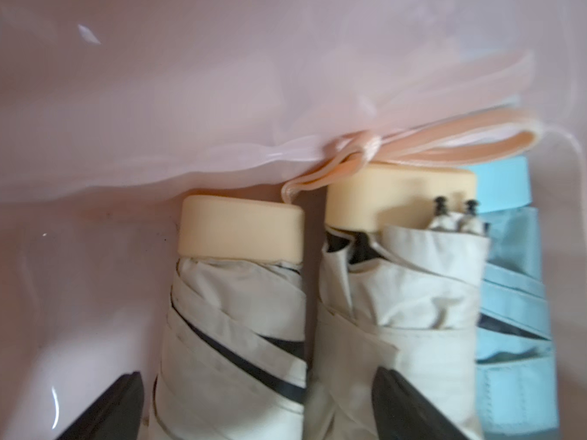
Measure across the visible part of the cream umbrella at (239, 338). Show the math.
True size ≈ 5.4 cm
Edge pixels: (163, 332), (304, 344)
Size in pixels = √((304 - 163)² + (344 - 332)²) = 142 px
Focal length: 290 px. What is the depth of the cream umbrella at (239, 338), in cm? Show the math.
Depth = focal length × true size / size in pixels = 290 × 5.4 / 142 = 11.0 cm
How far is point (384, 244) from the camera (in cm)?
9.8
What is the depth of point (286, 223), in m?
0.114
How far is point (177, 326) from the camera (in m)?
0.108
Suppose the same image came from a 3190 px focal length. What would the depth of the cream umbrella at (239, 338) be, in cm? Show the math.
Depth = focal length × true size / size in pixels = 3190 × 5.4 / 142 = 121.3 cm
